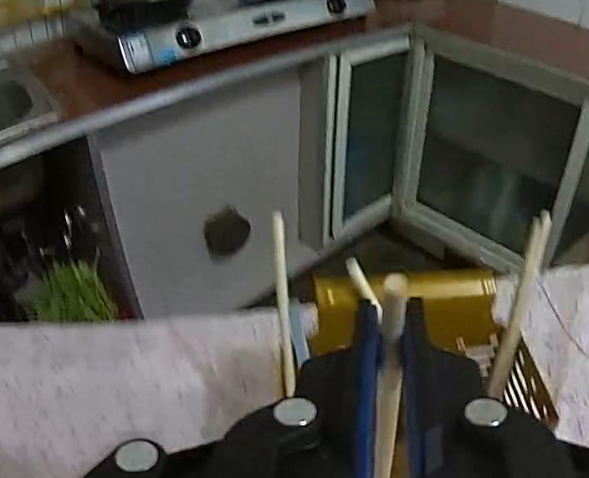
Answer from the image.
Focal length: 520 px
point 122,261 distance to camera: 105.2 centimeters
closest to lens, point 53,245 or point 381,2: Point 53,245
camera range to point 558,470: 6.1 centimeters
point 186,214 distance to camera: 118.2 centimeters
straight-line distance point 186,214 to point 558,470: 116.1 centimeters
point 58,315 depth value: 105.0 centimeters
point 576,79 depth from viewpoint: 100.4 centimeters
